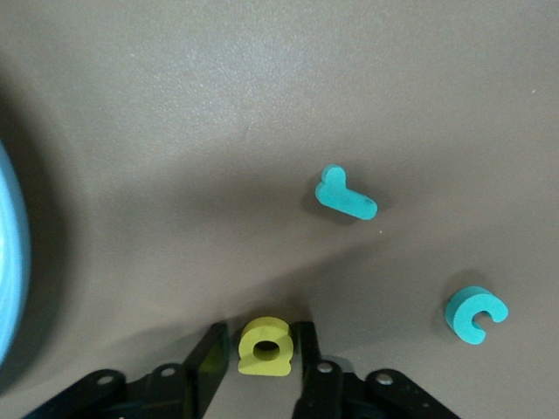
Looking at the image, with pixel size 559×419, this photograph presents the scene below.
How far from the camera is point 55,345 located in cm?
14.9

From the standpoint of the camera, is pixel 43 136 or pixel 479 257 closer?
pixel 43 136

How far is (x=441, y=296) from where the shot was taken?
15.4 centimetres

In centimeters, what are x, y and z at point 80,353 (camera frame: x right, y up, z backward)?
(-9.1, -6.3, -15.1)

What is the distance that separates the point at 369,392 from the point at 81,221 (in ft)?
0.416

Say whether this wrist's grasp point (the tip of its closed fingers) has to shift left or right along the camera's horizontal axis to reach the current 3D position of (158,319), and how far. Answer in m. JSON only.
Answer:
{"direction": "left", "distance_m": 0.045}

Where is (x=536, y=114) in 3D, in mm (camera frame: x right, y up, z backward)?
(105, 40, -138)

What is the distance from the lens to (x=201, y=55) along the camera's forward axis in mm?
128

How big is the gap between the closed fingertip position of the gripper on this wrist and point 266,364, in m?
0.015

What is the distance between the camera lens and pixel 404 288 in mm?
152

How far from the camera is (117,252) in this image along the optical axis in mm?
142

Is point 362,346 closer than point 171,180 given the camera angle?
No

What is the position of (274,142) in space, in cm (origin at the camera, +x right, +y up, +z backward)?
(-0.3, 2.8, -13.6)

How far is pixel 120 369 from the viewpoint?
154 mm

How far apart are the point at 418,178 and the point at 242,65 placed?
0.085m

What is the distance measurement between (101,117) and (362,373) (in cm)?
16.0

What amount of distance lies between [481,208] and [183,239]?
0.422 ft

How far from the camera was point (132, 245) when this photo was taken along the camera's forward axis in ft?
0.466

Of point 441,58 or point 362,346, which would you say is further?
point 362,346

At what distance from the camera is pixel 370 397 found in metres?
0.106

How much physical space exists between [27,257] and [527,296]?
20.8 cm

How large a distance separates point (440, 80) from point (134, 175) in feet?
0.419

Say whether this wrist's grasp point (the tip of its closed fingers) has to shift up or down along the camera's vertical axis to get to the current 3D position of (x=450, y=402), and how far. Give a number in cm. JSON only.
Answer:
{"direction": "down", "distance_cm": 3.2}

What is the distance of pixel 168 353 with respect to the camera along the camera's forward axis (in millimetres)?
154

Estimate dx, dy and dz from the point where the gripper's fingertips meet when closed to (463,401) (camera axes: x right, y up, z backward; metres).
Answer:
(0.100, -0.031, -0.003)
